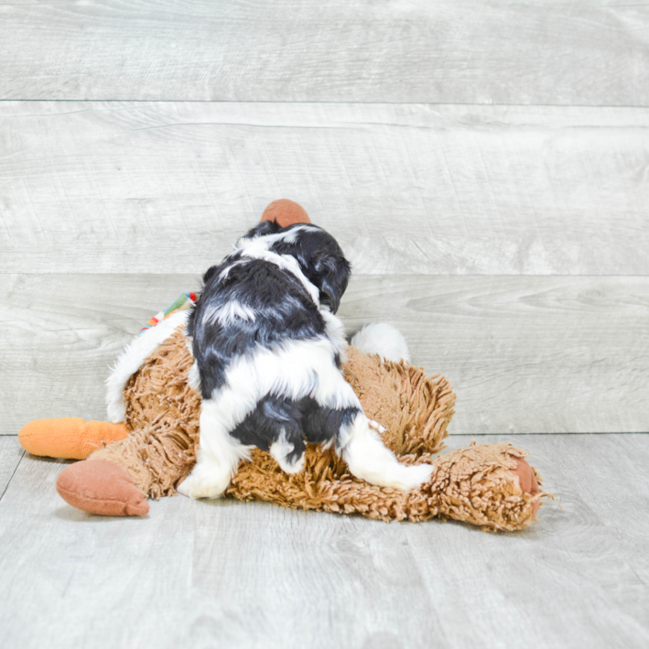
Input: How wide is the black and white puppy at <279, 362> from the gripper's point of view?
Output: roughly 11.2 cm
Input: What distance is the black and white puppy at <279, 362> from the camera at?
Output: roughly 74.7 cm
